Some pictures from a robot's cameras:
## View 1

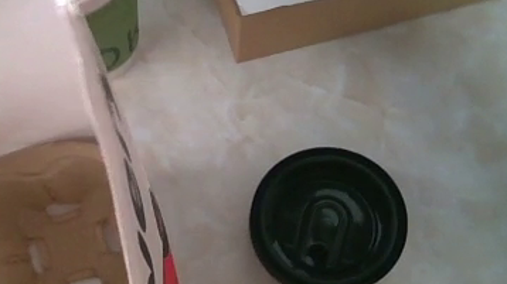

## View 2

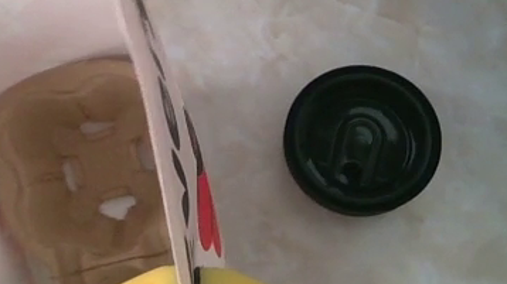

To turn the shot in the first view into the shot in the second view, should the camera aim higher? no
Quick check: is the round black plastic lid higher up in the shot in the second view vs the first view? yes
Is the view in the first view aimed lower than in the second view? no
